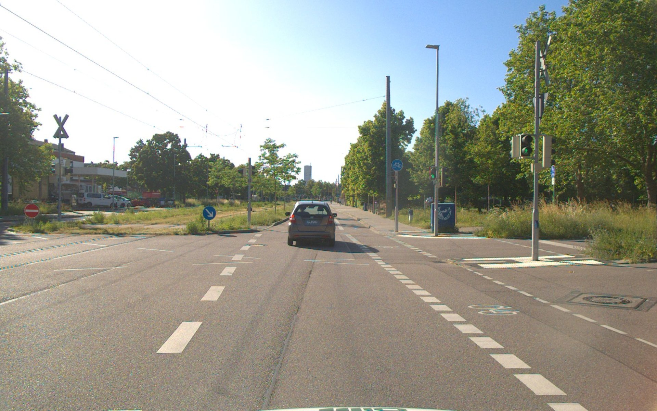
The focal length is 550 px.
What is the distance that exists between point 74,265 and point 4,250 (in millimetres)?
5145

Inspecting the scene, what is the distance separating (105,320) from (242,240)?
1442cm

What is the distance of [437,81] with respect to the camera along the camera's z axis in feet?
86.9

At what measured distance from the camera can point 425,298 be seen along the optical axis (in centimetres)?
897

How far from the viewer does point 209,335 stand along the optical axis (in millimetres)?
6342

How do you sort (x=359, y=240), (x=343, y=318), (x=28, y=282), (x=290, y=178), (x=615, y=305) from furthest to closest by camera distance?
(x=290, y=178) → (x=359, y=240) → (x=28, y=282) → (x=615, y=305) → (x=343, y=318)

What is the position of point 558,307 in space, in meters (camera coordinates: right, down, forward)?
(3.38, 1.50, 8.31)

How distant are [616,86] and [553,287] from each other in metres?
29.8

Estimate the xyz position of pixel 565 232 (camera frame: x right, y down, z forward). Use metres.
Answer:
(9.10, 1.13, 21.66)

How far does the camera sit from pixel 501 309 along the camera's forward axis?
808cm

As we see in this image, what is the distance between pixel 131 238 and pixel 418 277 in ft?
45.3

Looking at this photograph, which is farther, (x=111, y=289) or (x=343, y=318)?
(x=111, y=289)

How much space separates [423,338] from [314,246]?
13619mm

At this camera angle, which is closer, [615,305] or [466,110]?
[615,305]

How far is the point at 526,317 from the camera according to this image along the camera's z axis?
298 inches

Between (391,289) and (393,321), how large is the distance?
2.67 metres

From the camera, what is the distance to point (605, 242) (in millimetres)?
14937

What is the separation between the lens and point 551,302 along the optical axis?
8687 mm

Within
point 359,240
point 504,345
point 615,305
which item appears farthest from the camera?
point 359,240

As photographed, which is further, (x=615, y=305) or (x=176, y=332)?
(x=615, y=305)

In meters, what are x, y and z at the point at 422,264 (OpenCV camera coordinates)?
(2.30, 1.55, 14.42)

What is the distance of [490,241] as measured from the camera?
21.4 meters

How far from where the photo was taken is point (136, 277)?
11147 millimetres
